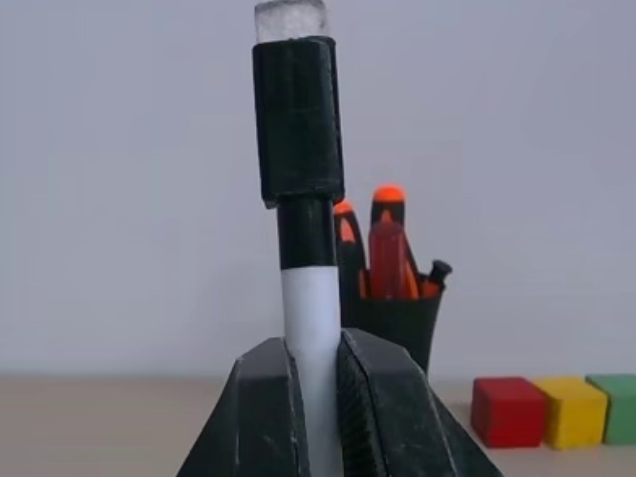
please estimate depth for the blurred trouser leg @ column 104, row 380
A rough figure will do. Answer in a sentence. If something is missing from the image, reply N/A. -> N/A
